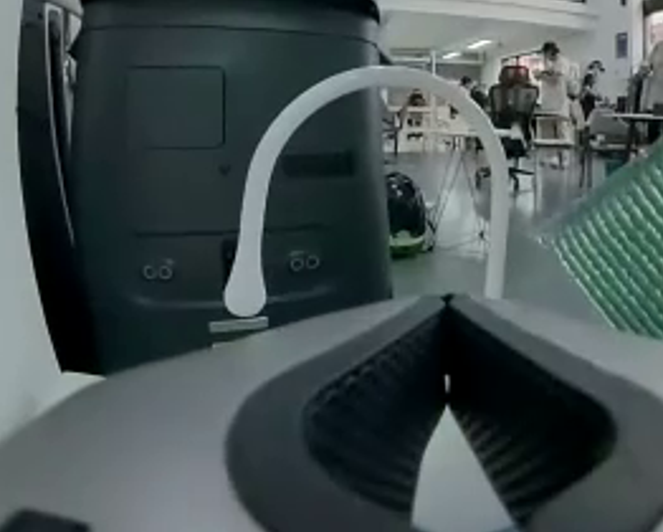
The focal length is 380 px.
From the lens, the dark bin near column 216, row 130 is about 576mm away.
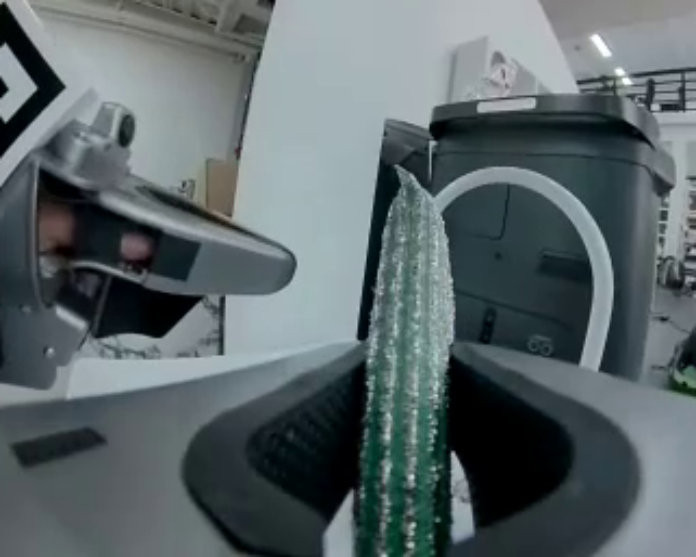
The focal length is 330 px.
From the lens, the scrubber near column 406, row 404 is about 88mm away.
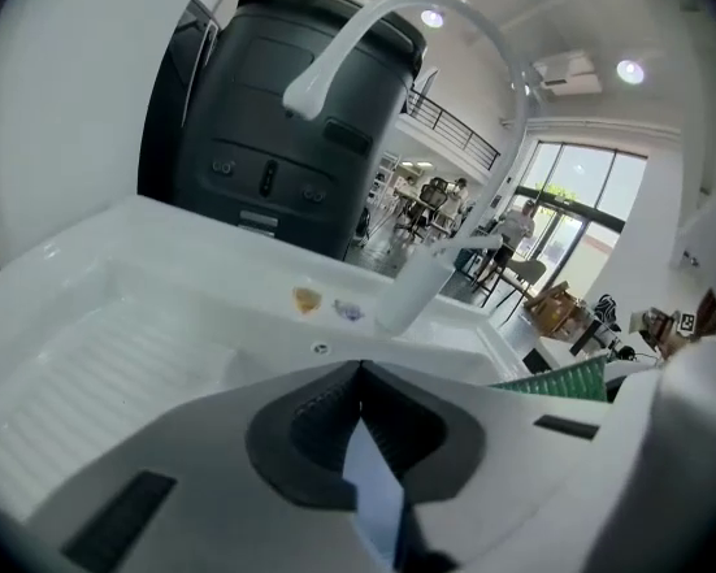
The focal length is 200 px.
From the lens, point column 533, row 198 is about 4420mm away.
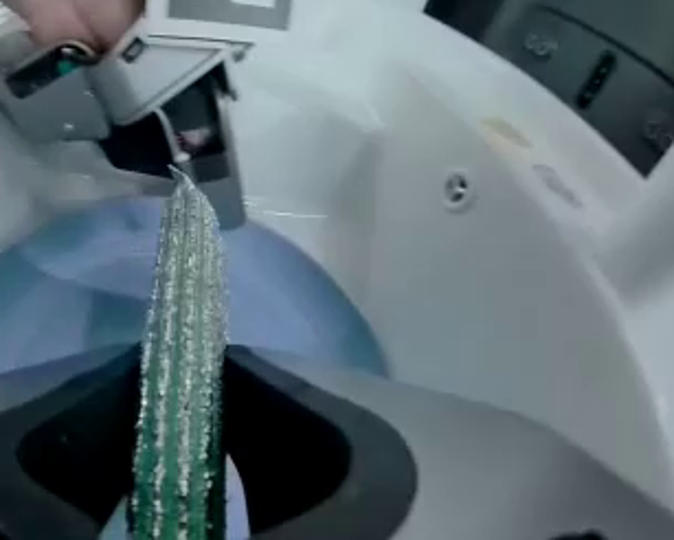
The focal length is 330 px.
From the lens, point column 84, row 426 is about 59mm away.
